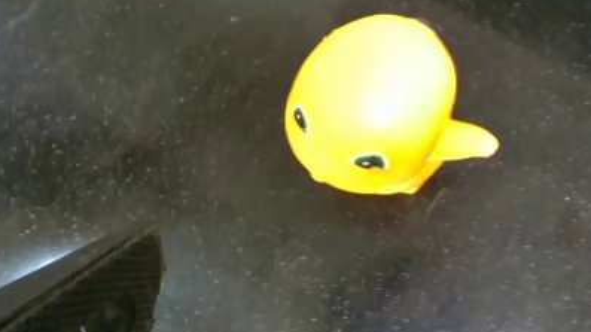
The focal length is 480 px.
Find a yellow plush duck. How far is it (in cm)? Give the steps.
Location: (375, 134)
Edge pixels: (294, 152), (455, 72)
Apparent span = sqrt((455 - 294)**2 + (152 - 72)**2) = 180 px
True span ~ 6.8 cm
Depth = focal length * true span / apparent span = 480 * 6.8 / 180 = 18.1 cm
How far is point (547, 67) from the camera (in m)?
0.31
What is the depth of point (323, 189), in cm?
28.8
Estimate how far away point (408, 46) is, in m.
0.17
